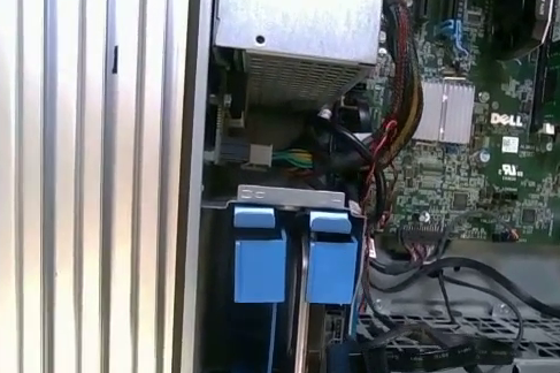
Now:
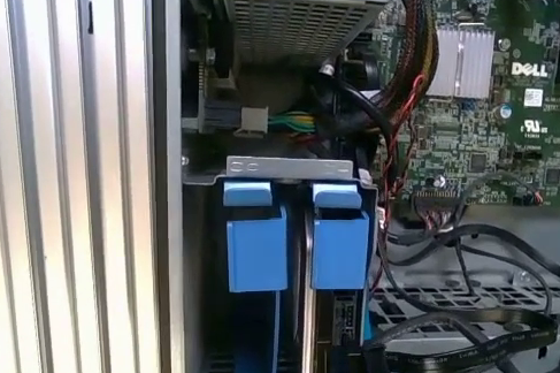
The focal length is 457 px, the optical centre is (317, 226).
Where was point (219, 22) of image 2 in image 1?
[236, 73]
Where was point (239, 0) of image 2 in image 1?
[255, 58]
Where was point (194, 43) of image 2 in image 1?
[215, 89]
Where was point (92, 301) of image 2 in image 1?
[97, 317]
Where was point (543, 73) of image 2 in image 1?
[518, 123]
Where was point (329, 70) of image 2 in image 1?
[327, 114]
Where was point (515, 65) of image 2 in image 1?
[494, 115]
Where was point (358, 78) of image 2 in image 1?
[352, 122]
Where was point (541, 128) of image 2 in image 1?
[517, 172]
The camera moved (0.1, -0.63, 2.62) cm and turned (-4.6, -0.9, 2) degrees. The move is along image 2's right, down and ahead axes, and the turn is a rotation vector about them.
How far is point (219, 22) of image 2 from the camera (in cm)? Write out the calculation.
In image 1: (236, 73)
Lens distortion: small
Without the rotation = (236, 73) rotated by (4.6, 0.9, -2) degrees = (235, 34)
Shift in x = 235 - 219 = 16 px
Pixels from centre = 235 - 317 = -82 px
Depth = (focal length × move right - pixels from centre × move ahead) / shift = (457 × 0.1 - (-82) × 2.62) / 16 = (45.7 - (-214.84)) / 16 = 260.54 / 16 = 16.3 cm
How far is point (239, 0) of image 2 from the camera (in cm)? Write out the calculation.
In image 1: (255, 58)
Lens distortion: small
Without the rotation = (255, 58) rotated by (4.6, 0.9, -2) degrees = (254, 18)
Shift in y = 18 - 0 = 18 px
Pixels from centre = 18 - 226 = -208 px
Depth = (focal length × move down - pixels from centre × move ahead) / shift = (457 × (-0.63) - (-208) × 2.62) / 18 = (-287.91 - (-544.96)) / 18 = 257.05 / 18 = 14.3 cm
